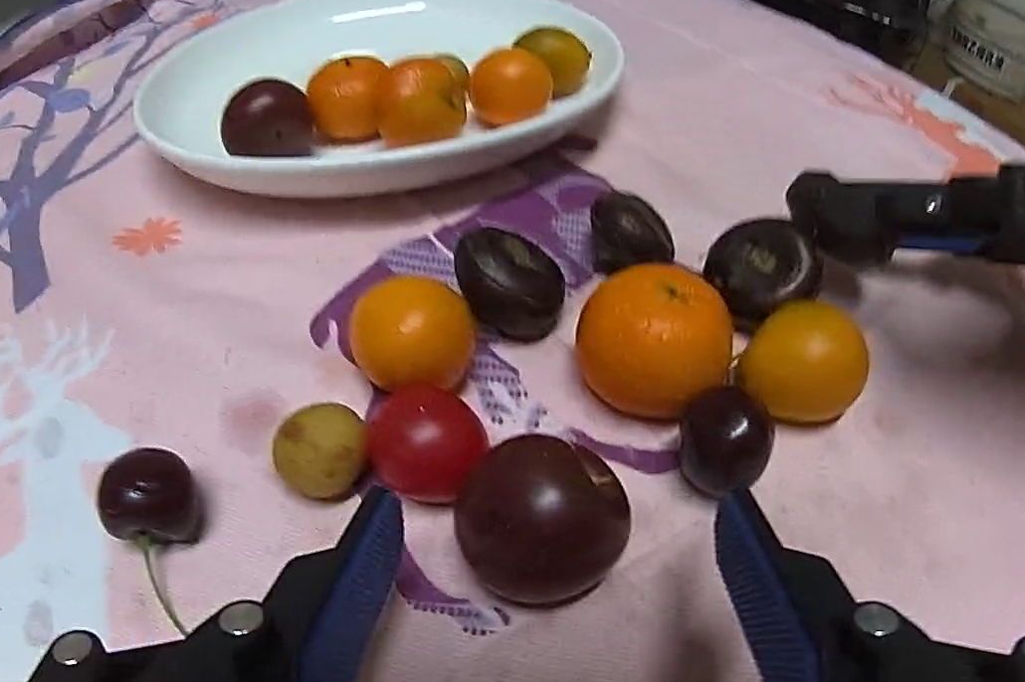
Q1. If depth keying removed only the more distant of the dark plum and the chestnut, would the chestnut stay in the picture?
A1. no

Q2. Is this statement true or false: the chestnut is not to the left of the red tomato at [427, 441]?
A2. true

Q3. If the arm drove the camera straight at either of the chestnut or the cherry at [150, 494] at the same speed, which would leave less time to stop before impact?
A3. the cherry

Q4. From the viewpoint of someone facing the lens, which side is the red tomato at [427, 441] on when compared to the chestnut, right or left?
A4. right

Q5. If this photo were cut into a left photo and a right photo, which one, left or right, would the white oval dish at [208, 91] mostly fit into?
A5. left

Q6. If the image were wrongly displayed as its mirror image, which way would one look from the cherry at [150, 494] to find the dark plum, left or right?
A6. left

